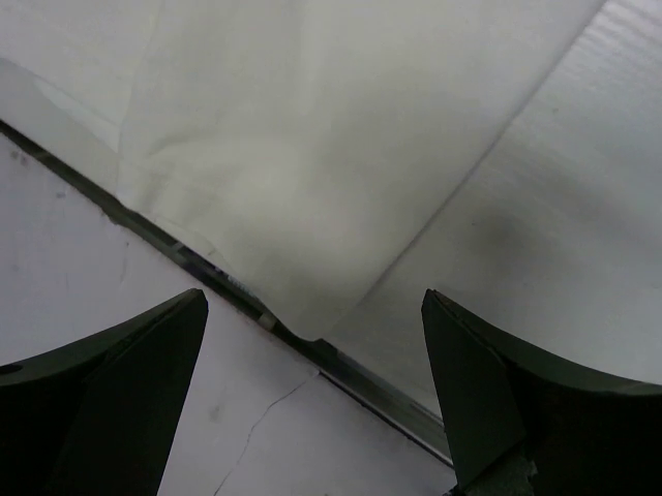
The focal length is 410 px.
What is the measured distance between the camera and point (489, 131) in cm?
13.3

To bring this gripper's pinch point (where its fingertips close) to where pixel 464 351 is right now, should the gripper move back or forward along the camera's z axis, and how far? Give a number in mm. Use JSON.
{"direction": "back", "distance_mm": 46}

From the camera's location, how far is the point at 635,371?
0.479ft

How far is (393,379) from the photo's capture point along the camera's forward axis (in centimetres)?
18.7

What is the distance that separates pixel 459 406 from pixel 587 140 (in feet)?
0.296

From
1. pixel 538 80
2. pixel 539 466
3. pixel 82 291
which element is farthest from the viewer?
pixel 82 291

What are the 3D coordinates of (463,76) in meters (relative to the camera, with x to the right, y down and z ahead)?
(0.043, -0.057, 0.130)

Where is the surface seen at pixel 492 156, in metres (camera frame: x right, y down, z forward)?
(0.054, -0.033, 0.136)

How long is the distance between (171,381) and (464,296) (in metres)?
0.109

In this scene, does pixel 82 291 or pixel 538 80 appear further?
pixel 82 291

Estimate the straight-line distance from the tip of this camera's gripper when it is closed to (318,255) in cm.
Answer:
3.0

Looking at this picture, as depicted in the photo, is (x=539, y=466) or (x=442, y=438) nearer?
(x=539, y=466)

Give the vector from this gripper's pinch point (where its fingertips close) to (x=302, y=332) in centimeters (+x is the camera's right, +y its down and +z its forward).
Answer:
(-0.6, 1.7, 2.5)

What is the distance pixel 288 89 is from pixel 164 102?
5.6 cm

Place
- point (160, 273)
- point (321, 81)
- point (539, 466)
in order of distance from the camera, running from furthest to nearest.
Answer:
point (160, 273), point (321, 81), point (539, 466)

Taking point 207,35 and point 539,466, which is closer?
point 539,466

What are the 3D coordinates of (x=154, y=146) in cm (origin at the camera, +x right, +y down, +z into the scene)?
(-7.3, -4.5, 16.7)

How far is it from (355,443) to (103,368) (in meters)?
0.156

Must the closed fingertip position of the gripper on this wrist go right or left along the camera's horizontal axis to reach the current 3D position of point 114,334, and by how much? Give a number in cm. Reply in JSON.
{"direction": "left", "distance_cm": 4.6}

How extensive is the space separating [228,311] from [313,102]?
0.360 ft

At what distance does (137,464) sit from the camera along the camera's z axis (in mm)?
97

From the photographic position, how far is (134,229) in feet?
0.677

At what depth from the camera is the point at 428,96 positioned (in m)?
0.136

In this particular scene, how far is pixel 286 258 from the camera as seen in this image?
0.596 feet

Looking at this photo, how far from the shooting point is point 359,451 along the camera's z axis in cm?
20.8

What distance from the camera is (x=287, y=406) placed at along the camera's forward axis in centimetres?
21.4

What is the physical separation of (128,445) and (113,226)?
5.76 inches
